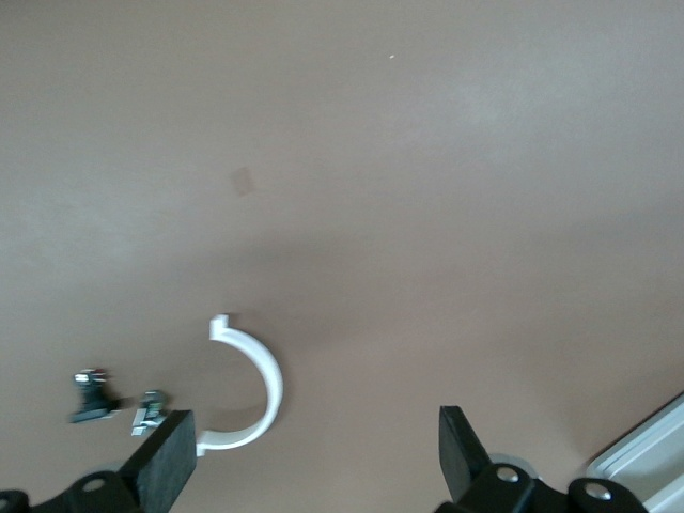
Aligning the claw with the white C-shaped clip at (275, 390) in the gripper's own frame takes 8 cm to the left and 13 cm down.
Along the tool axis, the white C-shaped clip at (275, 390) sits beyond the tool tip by 35 cm.
